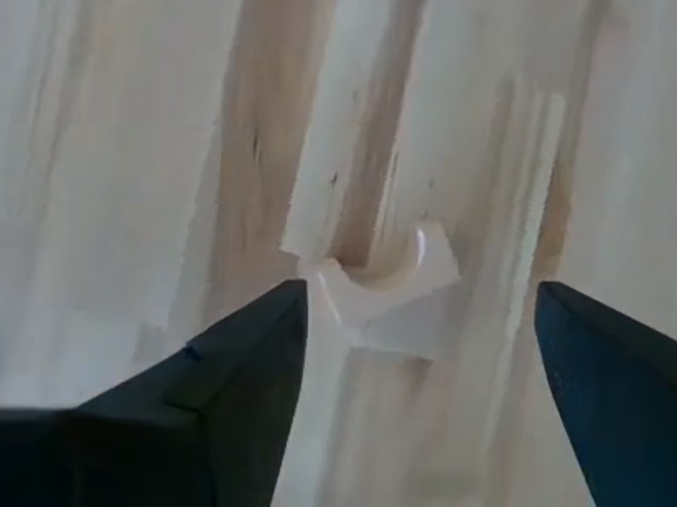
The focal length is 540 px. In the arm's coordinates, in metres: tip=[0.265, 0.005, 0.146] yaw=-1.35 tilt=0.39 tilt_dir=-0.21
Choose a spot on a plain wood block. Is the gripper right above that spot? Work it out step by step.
Plain wood block: pixel (378, 283)
Going straight down, the gripper lands at: (347, 255)
Gap right in the picture: about 0.016 m
Gap up in the picture: about -0.015 m
Picture right, in the arm's axes = (cos(yaw), sin(yaw)) = (cos(-1.35), sin(-1.35)) = (0.219, -0.976)
Picture up, in the arm's axes = (-sin(yaw), cos(yaw)) = (0.976, 0.219)
Move = gap right * picture right + gap up * picture up = 0.016 * (0.219, -0.976) + (-0.015) * (0.976, 0.219) = (-0.011, -0.019) m
New position = tip + move = (0.265, 0.005) + (-0.011, -0.019) = (0.254, -0.014) m
Length of the move = sqrt((-0.011)^2 + (-0.019)^2) = 0.022 m
Lined up (within 0.02 m)? 0.022 >= 0.02, so no
